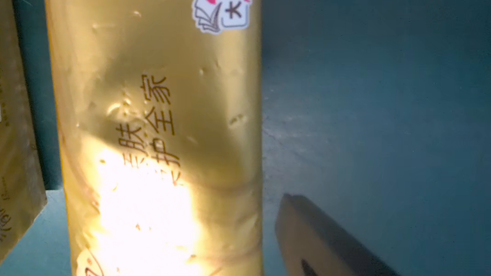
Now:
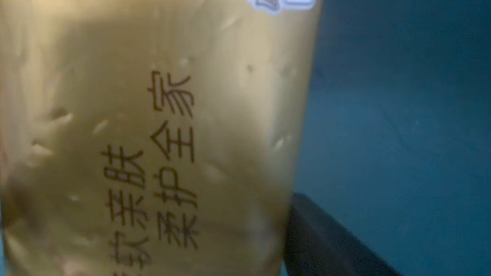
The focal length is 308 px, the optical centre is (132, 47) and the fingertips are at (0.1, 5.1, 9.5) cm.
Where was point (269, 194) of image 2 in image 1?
[233, 158]
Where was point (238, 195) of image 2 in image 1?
[209, 158]
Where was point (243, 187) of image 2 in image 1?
[212, 153]
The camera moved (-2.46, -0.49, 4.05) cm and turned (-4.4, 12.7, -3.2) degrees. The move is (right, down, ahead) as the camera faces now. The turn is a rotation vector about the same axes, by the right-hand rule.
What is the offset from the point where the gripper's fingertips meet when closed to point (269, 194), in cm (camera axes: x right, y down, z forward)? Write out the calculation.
Same point in image 1: (233, 158)
Lens distortion: small
Corrected for the turn = (233, 158) rotated by (4.4, -12.7, 3.2) degrees = (155, 131)
Shift in x = 155 - 269 = -114 px
Pixels from centre = 155 - 132 = 23 px
Depth = (focal length * move right - pixels from centre * move ahead) / shift = (308 * (-2.46) - 23 * 4.05) / (-114) = (-757.68 - 93.15) / (-114) = -850.83 / (-114) = 7.5 cm
Right of the camera: about 3.3 cm
Down from the camera: about 3.3 cm
Offset = (right, down, depth) - fingertips = (3.3, 3.3, 7.5) - (0.1, 5.1, 9.5) = (3.2, -1.8, -2.0) cm
Between the fingers? no
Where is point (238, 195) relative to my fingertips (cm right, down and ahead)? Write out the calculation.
Same point in image 1: (209, 158)
Lens distortion: small
Corrected for the turn = (209, 158) rotated by (4.4, -12.7, 3.2) degrees = (133, 131)
Shift in x = 133 - 238 = -105 px
Pixels from centre = 133 - 132 = 1 px
Depth = (focal length * move right - pixels from centre * move ahead) / shift = (308 * (-2.46) - 1 * 4.05) / (-105) = (-757.68 - 4.05) / (-105) = -761.73 / (-105) = 7.3 cm
Right of the camera: about 2.5 cm
Down from the camera: about 3.3 cm
Offset = (right, down, depth) - fingertips = (2.5, 3.3, 7.3) - (0.1, 5.1, 9.5) = (2.4, -1.8, -2.2) cm
Between the fingers? no
